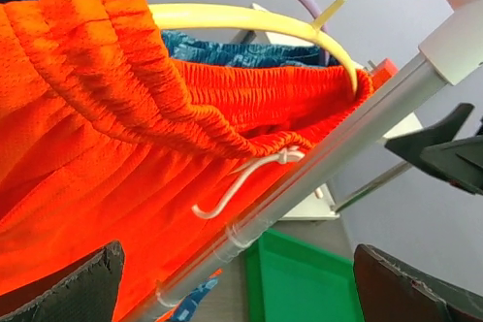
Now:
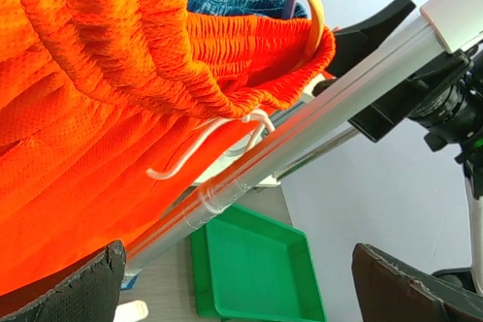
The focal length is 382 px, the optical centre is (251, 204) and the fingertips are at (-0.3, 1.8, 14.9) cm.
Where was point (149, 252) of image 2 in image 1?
[187, 283]
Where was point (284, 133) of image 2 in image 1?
[301, 168]
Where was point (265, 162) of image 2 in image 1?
[285, 196]
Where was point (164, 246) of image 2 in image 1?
[201, 278]
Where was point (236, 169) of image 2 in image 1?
[258, 204]
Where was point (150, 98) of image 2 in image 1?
[172, 139]
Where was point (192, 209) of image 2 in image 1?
[221, 243]
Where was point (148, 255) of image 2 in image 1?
[187, 286]
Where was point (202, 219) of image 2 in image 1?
[230, 253]
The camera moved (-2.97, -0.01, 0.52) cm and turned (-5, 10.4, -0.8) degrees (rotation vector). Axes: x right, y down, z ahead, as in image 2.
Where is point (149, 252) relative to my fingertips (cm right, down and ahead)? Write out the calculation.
Match in image 1: (187, 283)
Lens distortion: small
With the camera's turn undone = (187, 283) rotated by (5, -10.4, 0.8) degrees = (113, 250)
Parallax in x = 113 − 149 = -36 px
Pixels from centre = 113 − 251 = -138 px
Depth = (focal length × move right − pixels from centre × move ahead) / parallax = (382 × (-2.97) − (-138) × 0.52) / (-36) = (-1134.54 − (-71.76)) / (-36) = -1062.78 / (-36) = 29.5 cm
Right of the camera = (x − centre x) × depth / focal length = (149 − 251) × 29.5 / 382 = -7.9 cm
Down from the camera = (y − centre y) × depth / focal length = (252 − 204) × 29.5 / 382 = 3.7 cm
From the fingertips = (right, down, depth) − fingertips = (-7.9, 3.7, 29.5) − (-0.3, 1.8, 14.9) = (-7.6, 1.9, 14.6) cm
Between the fingers? no
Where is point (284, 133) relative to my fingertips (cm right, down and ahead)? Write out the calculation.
Match in image 1: (301, 168)
Lens distortion: small
With the camera's turn undone = (301, 168) rotated by (5, -10.4, 0.8) degrees = (232, 135)
Parallax in x = 232 − 284 = -52 px
Pixels from centre = 232 − 251 = -19 px
Depth = (focal length × move right − pixels from centre × move ahead) / parallax = (382 × (-2.97) − (-19) × 0.52) / (-52) = (-1134.54 − (-9.88)) / (-52) = -1124.66 / (-52) = 21.6 cm
Right of the camera = (x − centre x) × depth / focal length = (284 − 251) × 21.6 / 382 = 1.9 cm
Down from the camera = (y − centre y) × depth / focal length = (133 − 204) × 21.6 / 382 = -4.0 cm
From the fingertips = (right, down, depth) − fingertips = (1.9, -4.0, 21.6) − (-0.3, 1.8, 14.9) = (2.2, -5.8, 6.7) cm
Between the fingers? no
